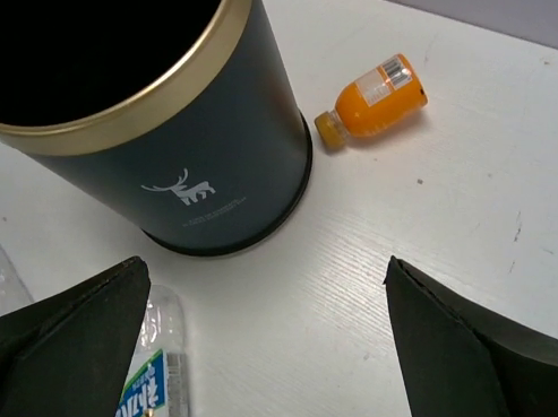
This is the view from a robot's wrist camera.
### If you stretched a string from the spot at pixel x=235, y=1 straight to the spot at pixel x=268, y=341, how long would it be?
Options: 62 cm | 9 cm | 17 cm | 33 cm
33 cm

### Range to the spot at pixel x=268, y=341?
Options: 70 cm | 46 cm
46 cm

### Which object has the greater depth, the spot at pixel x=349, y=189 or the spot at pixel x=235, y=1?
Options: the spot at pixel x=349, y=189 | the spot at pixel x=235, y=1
the spot at pixel x=349, y=189

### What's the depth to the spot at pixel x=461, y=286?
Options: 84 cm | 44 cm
44 cm

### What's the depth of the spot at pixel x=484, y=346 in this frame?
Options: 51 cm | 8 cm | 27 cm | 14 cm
8 cm

